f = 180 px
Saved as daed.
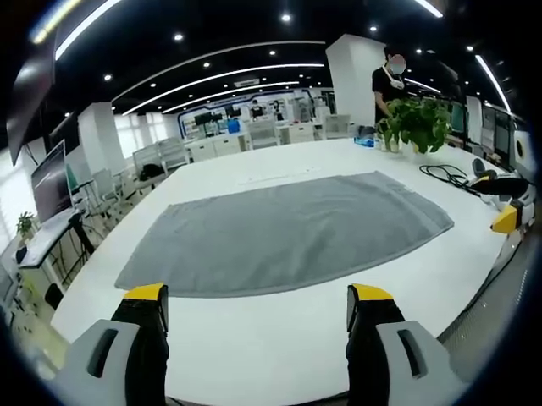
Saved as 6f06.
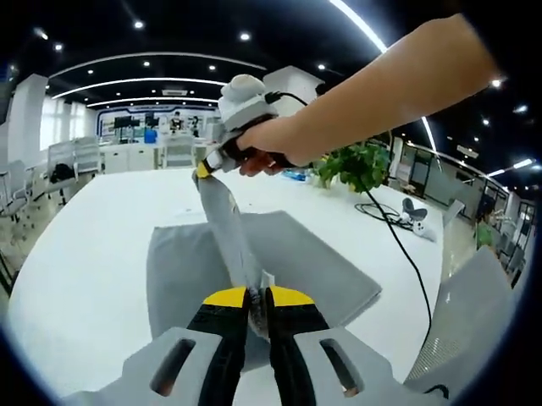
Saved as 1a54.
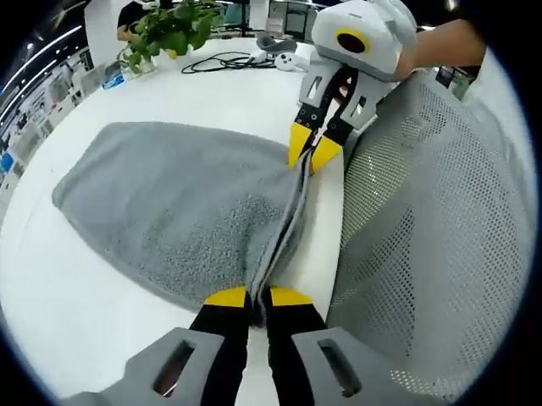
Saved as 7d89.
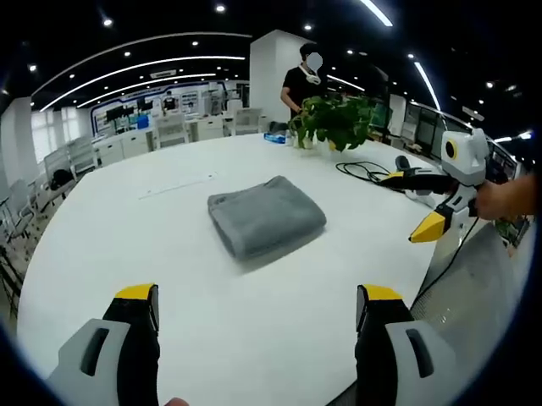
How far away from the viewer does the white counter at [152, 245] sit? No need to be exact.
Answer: 0.29 m
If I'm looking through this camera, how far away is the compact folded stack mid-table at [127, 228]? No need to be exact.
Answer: 0.32 m
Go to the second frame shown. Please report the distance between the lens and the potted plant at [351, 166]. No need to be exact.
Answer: 0.74 m
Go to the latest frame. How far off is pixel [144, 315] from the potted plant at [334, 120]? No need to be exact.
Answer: 0.78 m
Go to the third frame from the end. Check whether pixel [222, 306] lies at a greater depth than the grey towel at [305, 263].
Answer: no
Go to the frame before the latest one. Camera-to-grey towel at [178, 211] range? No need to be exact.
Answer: 0.14 m
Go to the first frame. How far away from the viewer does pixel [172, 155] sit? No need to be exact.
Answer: 2.54 m
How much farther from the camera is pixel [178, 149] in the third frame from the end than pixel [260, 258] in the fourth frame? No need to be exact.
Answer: 2.04 m
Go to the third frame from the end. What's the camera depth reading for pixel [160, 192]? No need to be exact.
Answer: 0.58 m
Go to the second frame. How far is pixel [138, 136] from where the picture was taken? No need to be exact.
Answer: 4.17 m
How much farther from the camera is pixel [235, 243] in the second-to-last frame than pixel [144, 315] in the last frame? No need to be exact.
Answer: 0.07 m
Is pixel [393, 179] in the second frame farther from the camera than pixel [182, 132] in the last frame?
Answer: yes
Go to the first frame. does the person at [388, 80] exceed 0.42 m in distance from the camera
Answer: yes
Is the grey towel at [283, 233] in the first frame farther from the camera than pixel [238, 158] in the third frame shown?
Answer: yes
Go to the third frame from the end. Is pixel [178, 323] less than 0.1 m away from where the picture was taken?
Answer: no
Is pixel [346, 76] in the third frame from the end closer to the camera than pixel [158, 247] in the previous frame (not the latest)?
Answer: no
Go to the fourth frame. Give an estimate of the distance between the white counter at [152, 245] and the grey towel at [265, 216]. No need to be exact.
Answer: 0.22 m
